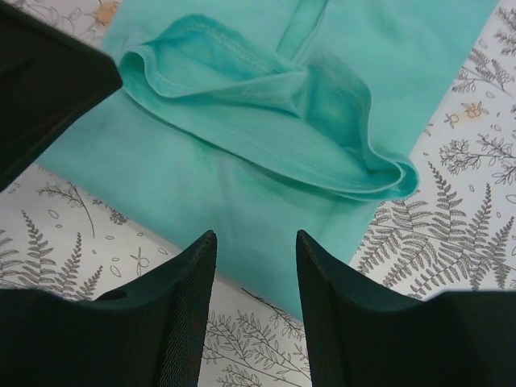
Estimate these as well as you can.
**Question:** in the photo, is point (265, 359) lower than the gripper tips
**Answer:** yes

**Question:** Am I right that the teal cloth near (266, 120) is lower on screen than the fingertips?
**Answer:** no

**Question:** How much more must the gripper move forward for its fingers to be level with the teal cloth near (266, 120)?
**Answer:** 3 inches

